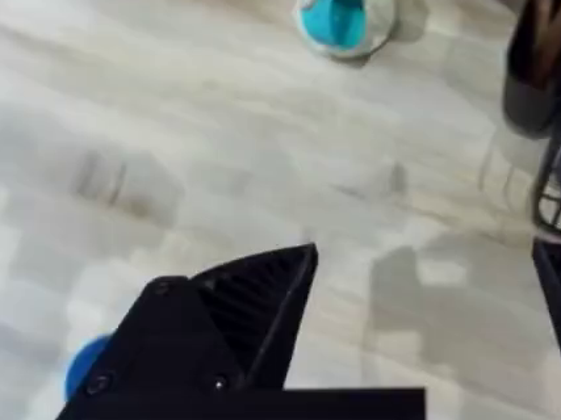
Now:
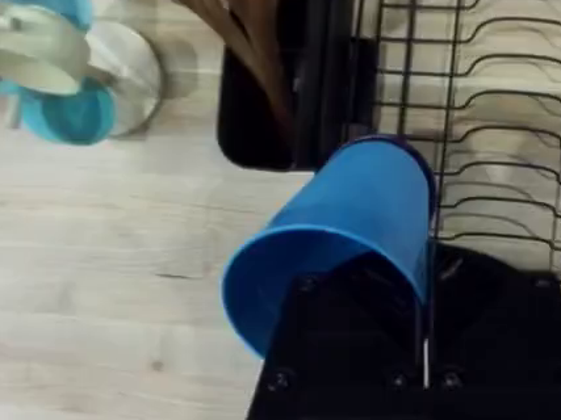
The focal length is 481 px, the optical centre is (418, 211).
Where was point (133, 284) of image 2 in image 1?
[308, 190]
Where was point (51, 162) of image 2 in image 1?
[270, 64]
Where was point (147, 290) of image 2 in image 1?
[320, 199]
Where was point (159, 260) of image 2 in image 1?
[340, 175]
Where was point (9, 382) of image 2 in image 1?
[157, 251]
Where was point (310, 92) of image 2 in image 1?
out of view
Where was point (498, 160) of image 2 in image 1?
out of view
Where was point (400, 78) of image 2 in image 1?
out of view
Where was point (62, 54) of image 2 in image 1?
out of view
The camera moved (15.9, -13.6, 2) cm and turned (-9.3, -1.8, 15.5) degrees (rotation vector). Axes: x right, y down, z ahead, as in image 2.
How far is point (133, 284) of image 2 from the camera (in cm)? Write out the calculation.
In image 1: (308, 190)
Lens distortion: small
Corrected for the turn = (308, 190) rotated by (9.3, 1.8, -15.5) degrees = (310, 141)
Parallax in x = 310 − 133 = 177 px
Pixels from centre = 310 − 418 = -108 px
Depth = (focal length × move right − pixels from centre × move ahead) ÷ parallax = (481 × 15.9 − (-108) × 2) ÷ 177 = (7647.9 − (-216)) ÷ 177 = 7863.9 ÷ 177 = 44.4 cm
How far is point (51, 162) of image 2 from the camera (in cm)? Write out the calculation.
In image 1: (270, 64)
Lens distortion: small
Corrected for the turn = (270, 64) rotated by (9.3, 1.8, -15.5) degrees = (232, 23)
Parallax in x = 232 − 51 = 181 px
Pixels from centre = 232 − 418 = -186 px
Depth = (focal length × move right − pixels from centre × move ahead) ÷ parallax = (481 × 15.9 − (-186) × 2) ÷ 181 = (7647.9 − (-372)) ÷ 181 = 8019.9 ÷ 181 = 44.3 cm
